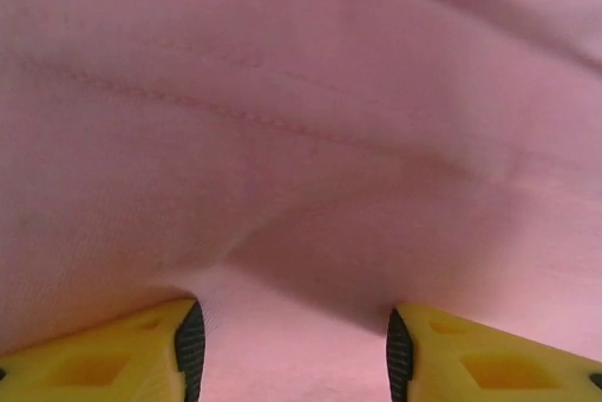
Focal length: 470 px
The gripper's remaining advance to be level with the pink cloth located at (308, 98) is 1.6 centimeters.
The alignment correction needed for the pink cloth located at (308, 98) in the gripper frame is 0.2 centimeters right and 4.2 centimeters up.
